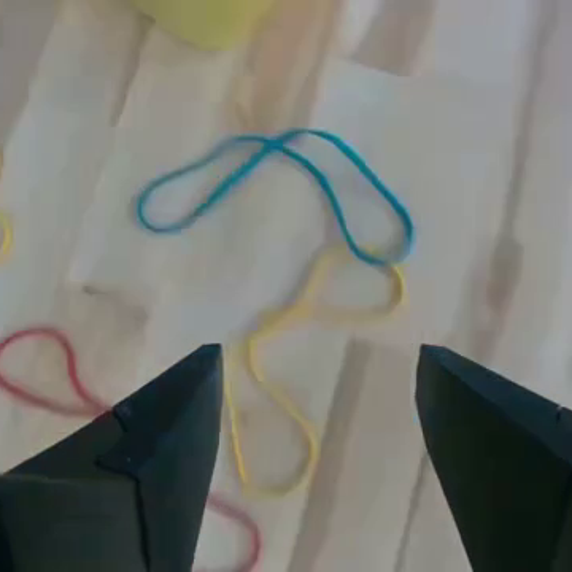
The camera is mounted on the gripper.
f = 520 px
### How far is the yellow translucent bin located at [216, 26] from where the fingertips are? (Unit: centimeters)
20.7

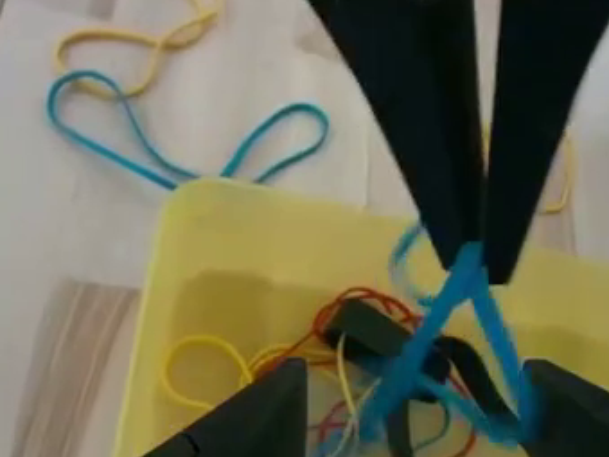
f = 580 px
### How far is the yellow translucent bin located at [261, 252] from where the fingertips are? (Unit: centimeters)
16.5

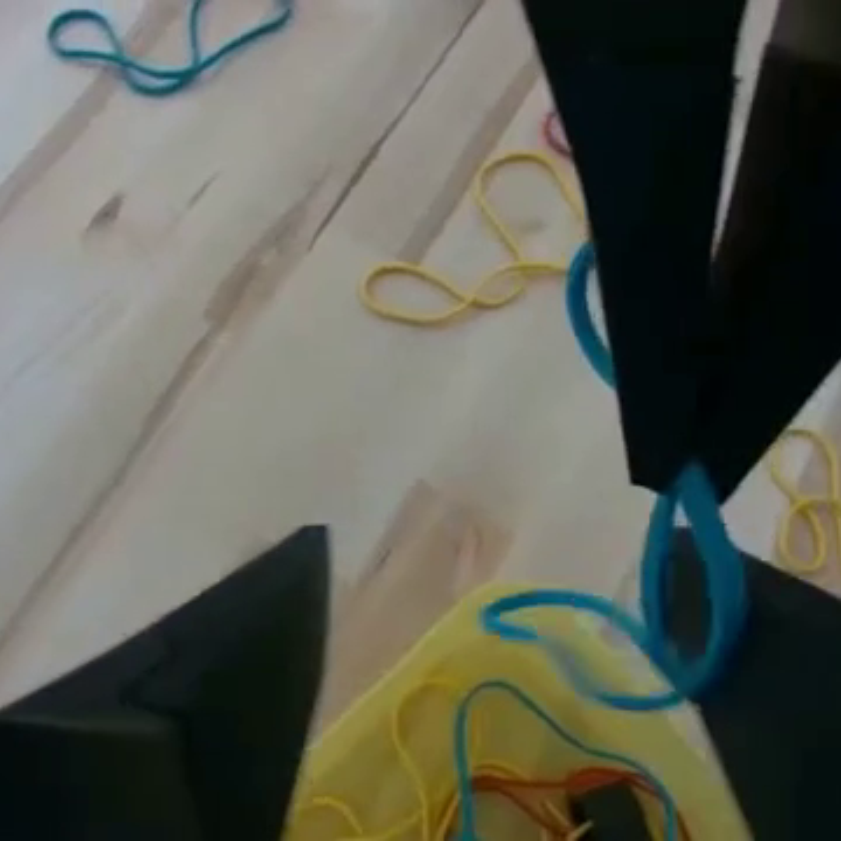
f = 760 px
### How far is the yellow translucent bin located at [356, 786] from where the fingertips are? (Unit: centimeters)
18.4

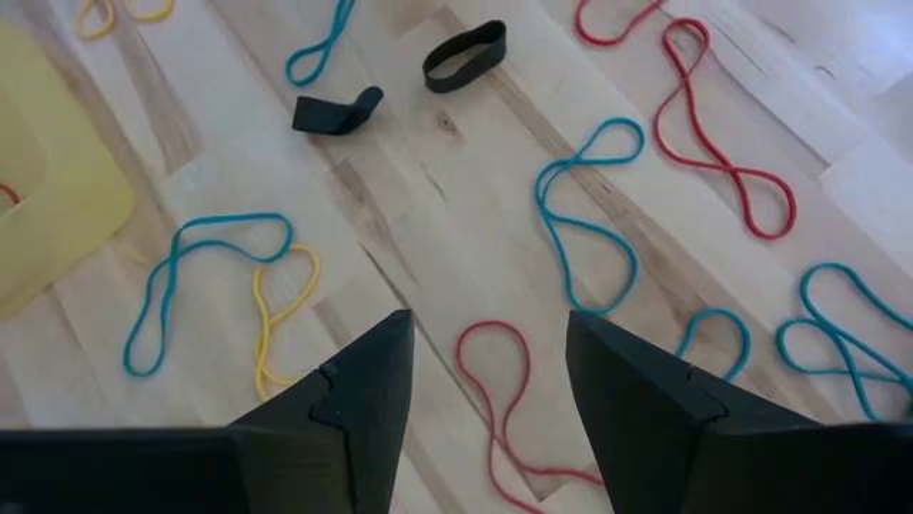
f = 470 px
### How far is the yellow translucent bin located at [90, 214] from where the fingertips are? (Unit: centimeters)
28.9

